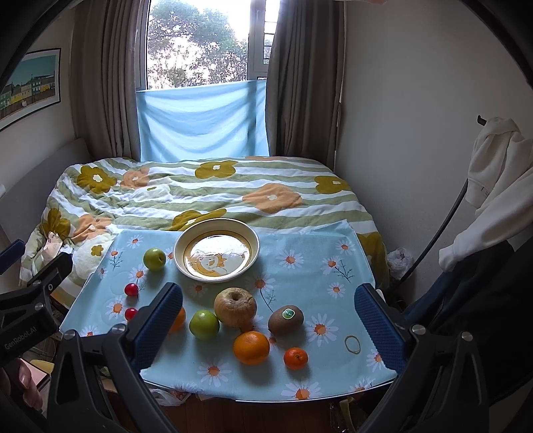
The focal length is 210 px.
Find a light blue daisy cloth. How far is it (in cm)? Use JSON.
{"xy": [300, 266], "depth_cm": 45.6}
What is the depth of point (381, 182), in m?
0.984
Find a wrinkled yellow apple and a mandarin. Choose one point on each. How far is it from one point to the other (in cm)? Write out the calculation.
Wrinkled yellow apple: pixel (235, 307), depth: about 30.7 cm
Mandarin: pixel (295, 358), depth: about 27.0 cm
Offset across the image: about 12.3 cm
Depth offset = 30.7 - 27.0 = 3.7 cm
Straight-line distance = sqrt(offset across the image^2 + depth offset^2) = sqrt(12.3^2 + 3.7^2) = 12.8 cm
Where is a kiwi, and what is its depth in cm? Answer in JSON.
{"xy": [285, 319], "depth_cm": 31.9}
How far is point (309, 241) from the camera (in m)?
0.523
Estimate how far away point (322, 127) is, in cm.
143.7
